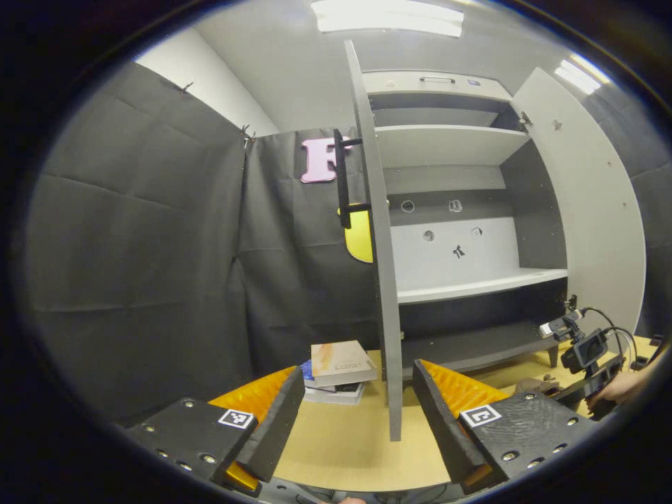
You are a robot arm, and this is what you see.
Q1. Verify: the surface at 463,328 has smaller depth from the camera than the surface at 283,235. (yes/no)
A1. yes

Q2. Give an estimate of the distance between the surface at 197,152 and the surface at 283,235. Use mm.
A2. 662

Q3. Is it the surface at 512,185 or the surface at 197,152 that's closer to the camera?
A3. surface at 512,185

Q4. The surface at 315,165 is how far from the camera in mm?
A4. 1127

